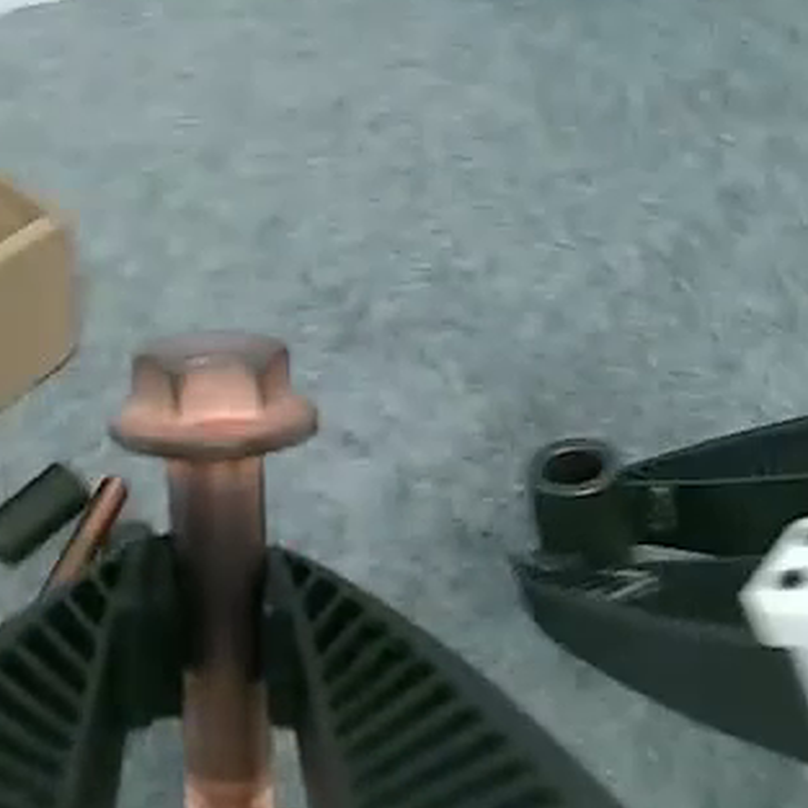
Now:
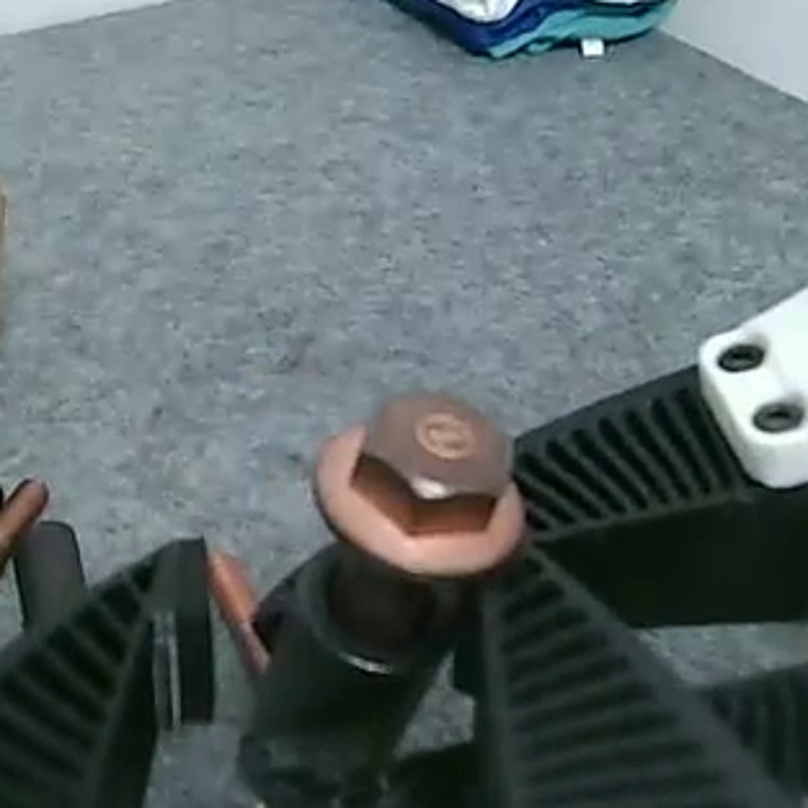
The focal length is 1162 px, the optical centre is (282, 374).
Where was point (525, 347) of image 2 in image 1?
[566, 307]
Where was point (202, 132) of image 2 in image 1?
[253, 96]
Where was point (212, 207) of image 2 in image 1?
[266, 178]
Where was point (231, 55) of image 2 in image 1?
[278, 4]
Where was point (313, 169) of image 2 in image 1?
[360, 125]
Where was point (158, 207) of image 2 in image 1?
[216, 182]
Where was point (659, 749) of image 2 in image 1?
on the gripper
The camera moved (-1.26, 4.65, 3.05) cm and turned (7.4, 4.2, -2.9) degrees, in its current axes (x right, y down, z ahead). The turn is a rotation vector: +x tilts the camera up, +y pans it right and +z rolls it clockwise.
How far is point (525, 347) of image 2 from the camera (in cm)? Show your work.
Match in image 1: (566, 307)
Lens distortion: small
With the camera's turn undone = (566, 307) rotated by (-7.4, -4.2, 2.9) degrees = (477, 469)
Shift in y = 469 − 347 = 122 px
Pixels from centre = 469 − 374 = 95 px
Depth = (focal length × move down − pixels from centre × move ahead) ÷ shift = (1162 × 4.65 − 95 × 3.05) ÷ 122 = (5403.3 − 289.75) ÷ 122 = 5113.55 ÷ 122 = 41.9 cm
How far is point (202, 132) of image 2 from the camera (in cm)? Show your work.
Match in image 1: (253, 96)
Lens distortion: small
With the camera's turn undone = (253, 96) rotated by (-7.4, -4.2, 2.9) degrees = (179, 247)
Shift in y = 247 − 132 = 115 px
Pixels from centre = 247 − 374 = -127 px
Depth = (focal length × move down − pixels from centre × move ahead) ÷ shift = (1162 × 4.65 − (-127) × 3.05) ÷ 115 = (5403.3 − (-387.35)) ÷ 115 = 5790.65 ÷ 115 = 50.4 cm
